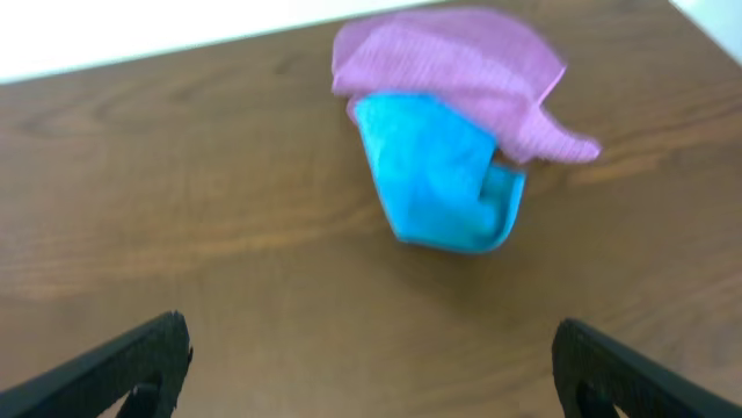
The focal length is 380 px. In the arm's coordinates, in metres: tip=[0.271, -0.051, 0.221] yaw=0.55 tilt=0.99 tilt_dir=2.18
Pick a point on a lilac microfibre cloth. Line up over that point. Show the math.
Lilac microfibre cloth: at (462, 53)
Where the gripper would land: (395, 409)
Error right in the image ≈ 0.080 m
Error up in the image ≈ 0.308 m
Image right, in the arm's axes = (cos(yaw), sin(yaw)) = (cos(0.55), sin(0.55)) = (0.853, 0.523)
Image up, in the arm's axes = (-sin(yaw), cos(yaw)) = (-0.523, 0.853)
Move = error right * image right + error up * image up = 0.080 * (0.853, 0.523) + 0.308 * (-0.523, 0.853) = (-0.093, 0.305) m
New position = tip + move = (0.271, -0.051) + (-0.093, 0.305) = (0.178, 0.254) m
Length of the move = sqrt((-0.093)^2 + 0.305^2) = 0.319 m
Lined up already (within 0.02 m)? 0.319 >= 0.02, so no
